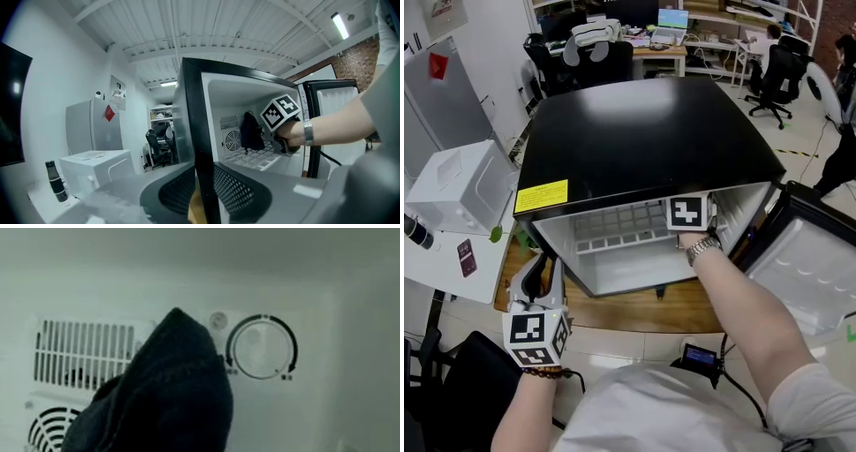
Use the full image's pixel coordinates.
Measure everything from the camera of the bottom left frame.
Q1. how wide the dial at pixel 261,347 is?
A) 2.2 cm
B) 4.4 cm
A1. B

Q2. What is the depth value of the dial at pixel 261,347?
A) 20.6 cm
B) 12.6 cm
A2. B

